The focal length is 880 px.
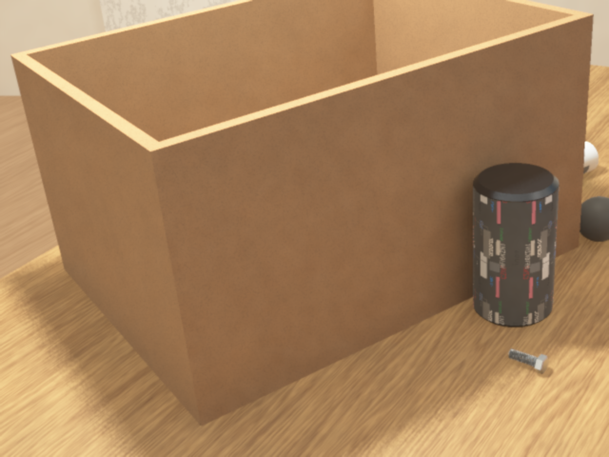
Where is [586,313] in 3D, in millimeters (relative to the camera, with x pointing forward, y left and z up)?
(734, -234, -71)

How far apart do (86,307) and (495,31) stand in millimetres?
455

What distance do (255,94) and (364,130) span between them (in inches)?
11.96

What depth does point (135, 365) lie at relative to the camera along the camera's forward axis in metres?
0.726

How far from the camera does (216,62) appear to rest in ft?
2.886

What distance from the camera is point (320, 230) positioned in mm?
648

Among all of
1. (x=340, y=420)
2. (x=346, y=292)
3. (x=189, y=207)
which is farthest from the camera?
(x=346, y=292)

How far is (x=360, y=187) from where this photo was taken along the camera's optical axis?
654 mm

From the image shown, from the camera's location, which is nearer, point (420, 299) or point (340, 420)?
point (340, 420)

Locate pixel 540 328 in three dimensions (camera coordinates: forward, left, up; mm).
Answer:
(720, -193, -82)

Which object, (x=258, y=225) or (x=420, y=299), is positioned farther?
(x=420, y=299)

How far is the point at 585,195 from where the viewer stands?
920 millimetres

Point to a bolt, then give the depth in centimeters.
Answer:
(530, 360), 67.2 centimeters

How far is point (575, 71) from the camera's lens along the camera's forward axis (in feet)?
2.428

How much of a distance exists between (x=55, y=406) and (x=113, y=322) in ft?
0.354

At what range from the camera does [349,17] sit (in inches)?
37.35

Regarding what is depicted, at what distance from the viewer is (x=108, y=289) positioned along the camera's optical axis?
0.753 m

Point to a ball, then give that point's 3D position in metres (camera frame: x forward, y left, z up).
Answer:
(595, 219), at (0.810, -0.267, 0.008)

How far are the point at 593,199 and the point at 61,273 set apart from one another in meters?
0.516

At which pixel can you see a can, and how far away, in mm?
[514, 244], 684 mm
